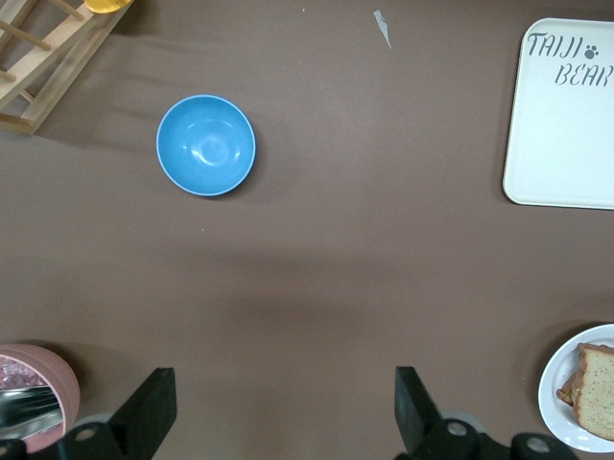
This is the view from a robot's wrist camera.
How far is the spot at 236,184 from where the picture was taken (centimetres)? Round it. 51 centimetres
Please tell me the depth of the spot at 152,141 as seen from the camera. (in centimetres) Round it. 55 centimetres
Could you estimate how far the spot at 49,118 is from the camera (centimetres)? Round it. 54 centimetres
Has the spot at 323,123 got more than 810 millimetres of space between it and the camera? no
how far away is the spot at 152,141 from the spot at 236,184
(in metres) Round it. 0.15 metres
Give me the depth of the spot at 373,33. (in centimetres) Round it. 53 centimetres
